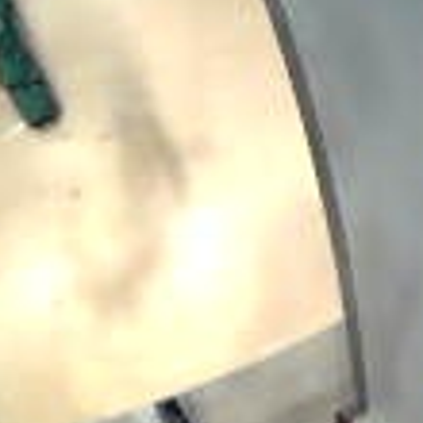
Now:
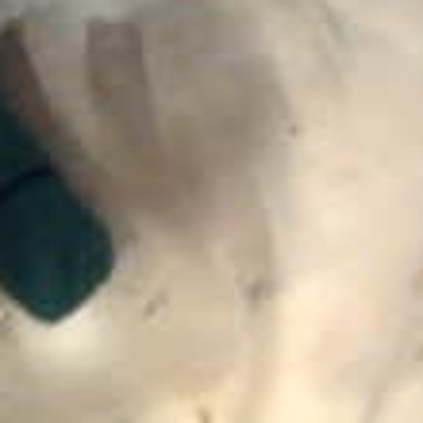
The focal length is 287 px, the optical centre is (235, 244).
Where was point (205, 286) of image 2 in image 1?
[89, 139]
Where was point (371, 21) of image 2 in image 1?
[174, 48]
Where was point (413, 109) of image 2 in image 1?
[190, 84]
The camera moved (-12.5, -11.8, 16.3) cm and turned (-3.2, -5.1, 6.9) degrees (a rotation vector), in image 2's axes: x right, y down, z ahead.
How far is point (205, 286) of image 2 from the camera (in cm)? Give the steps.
Match in image 1: (89, 139)
Lens distortion: too large to triangulate
Depth ≈ 10.3 cm
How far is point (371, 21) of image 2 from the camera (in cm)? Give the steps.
Match in image 1: (174, 48)
Lens distortion: too large to triangulate
Depth ≈ 9.6 cm
